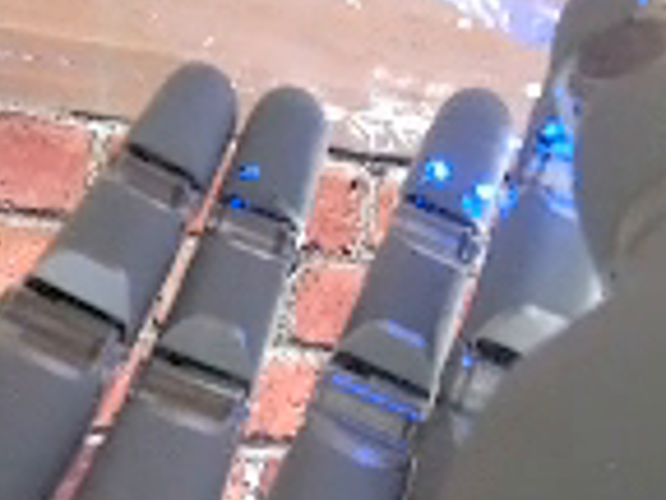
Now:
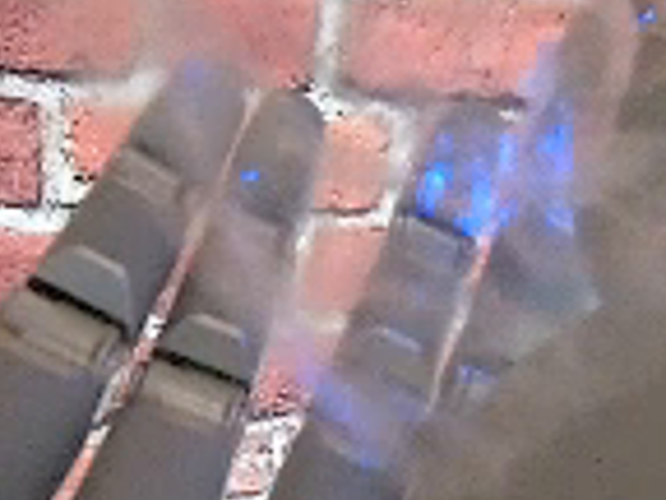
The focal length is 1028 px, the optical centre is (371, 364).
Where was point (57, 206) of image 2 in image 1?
out of view
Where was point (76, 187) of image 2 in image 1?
out of view
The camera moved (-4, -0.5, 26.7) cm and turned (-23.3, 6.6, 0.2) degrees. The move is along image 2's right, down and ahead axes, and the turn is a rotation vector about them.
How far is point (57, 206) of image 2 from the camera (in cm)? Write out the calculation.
In image 1: out of view, so can't triangulate
Depth: about 55.7 cm
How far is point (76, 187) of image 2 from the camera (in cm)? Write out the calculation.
In image 1: out of view, so can't triangulate
Depth: about 55.7 cm
